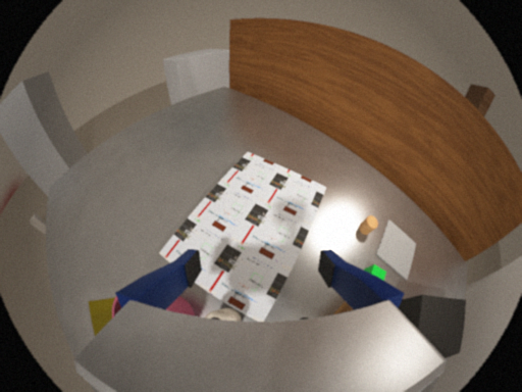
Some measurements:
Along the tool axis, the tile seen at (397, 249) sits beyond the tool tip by 10.5 cm.
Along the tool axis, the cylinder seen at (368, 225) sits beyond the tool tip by 11.3 cm.
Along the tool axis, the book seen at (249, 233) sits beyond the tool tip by 9.5 cm.
